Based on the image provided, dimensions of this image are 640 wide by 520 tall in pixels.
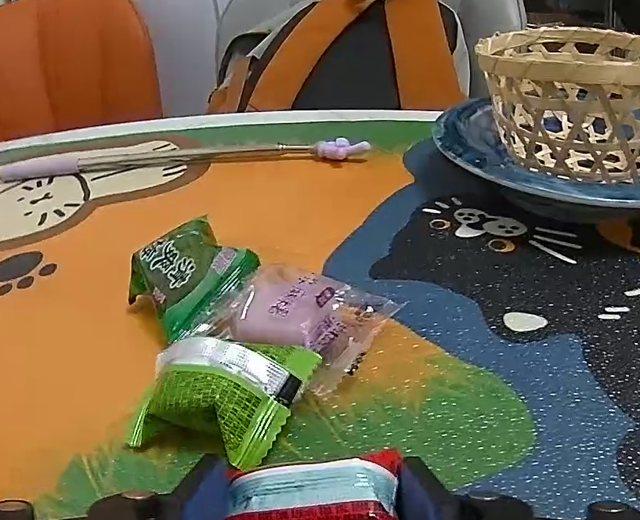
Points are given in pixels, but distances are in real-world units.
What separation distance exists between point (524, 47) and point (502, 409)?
237mm

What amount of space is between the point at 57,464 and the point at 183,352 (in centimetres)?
6.4

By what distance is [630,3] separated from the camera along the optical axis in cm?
134.5

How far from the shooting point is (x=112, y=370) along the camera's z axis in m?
0.221

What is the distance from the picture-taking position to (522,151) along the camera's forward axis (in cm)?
28.8

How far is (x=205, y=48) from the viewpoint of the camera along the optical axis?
3.464 feet

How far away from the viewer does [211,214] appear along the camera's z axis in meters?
0.326

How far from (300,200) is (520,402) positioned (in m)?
0.180

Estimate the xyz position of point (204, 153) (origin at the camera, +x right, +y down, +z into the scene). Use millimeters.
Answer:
(-78, -74, 392)

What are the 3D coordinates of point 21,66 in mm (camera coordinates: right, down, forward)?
(-567, -389, 984)

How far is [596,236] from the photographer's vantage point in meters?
0.264

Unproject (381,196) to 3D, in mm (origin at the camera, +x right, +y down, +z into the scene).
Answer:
(34, -35, 318)

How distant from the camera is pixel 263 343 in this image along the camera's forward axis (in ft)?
0.618

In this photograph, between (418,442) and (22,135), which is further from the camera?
(22,135)

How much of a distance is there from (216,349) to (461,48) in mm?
583

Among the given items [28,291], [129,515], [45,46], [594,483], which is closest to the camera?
[129,515]

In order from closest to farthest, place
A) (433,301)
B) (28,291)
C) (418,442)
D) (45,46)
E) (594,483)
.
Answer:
1. (594,483)
2. (418,442)
3. (433,301)
4. (28,291)
5. (45,46)

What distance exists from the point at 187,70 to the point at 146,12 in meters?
0.144

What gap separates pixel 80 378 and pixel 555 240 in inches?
8.71

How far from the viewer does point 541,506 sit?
0.148 metres

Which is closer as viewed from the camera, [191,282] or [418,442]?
[418,442]

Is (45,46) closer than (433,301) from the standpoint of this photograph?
No

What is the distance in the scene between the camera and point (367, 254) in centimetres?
27.1
